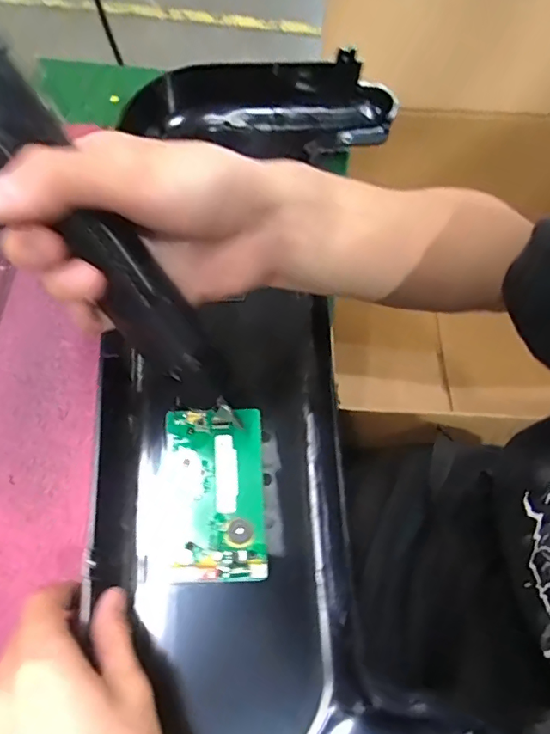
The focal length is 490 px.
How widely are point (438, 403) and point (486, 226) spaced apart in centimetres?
60.6

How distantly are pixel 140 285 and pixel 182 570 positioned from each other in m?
0.158

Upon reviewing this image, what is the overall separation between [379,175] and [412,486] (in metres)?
0.632

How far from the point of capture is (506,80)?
1.121 m

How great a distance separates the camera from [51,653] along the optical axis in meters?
0.180

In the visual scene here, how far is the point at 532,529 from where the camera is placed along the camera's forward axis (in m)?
0.345

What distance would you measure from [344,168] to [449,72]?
0.937m

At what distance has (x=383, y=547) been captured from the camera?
20.16 inches

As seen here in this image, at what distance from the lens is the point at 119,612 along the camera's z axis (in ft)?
0.768

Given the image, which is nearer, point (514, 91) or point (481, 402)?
point (481, 402)

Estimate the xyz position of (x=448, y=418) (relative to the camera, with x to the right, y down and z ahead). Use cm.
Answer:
(20.1, 6.6, 58.0)

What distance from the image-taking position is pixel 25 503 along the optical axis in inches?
11.26

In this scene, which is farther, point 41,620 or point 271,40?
point 271,40

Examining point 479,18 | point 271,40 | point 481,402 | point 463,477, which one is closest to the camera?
point 463,477

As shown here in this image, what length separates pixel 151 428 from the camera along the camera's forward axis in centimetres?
29.9

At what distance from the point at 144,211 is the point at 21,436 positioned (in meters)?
0.187

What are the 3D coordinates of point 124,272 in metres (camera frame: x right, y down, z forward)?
(-0.069, -0.040, 0.225)

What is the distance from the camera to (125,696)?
189 mm

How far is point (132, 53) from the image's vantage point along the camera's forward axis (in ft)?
6.119

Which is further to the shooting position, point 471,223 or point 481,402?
point 481,402

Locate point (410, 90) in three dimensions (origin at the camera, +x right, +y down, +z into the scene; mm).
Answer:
(323, -652, 1329)

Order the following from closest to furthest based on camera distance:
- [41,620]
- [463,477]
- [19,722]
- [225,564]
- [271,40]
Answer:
1. [19,722]
2. [41,620]
3. [225,564]
4. [463,477]
5. [271,40]

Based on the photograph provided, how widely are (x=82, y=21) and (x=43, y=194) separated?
1.937m
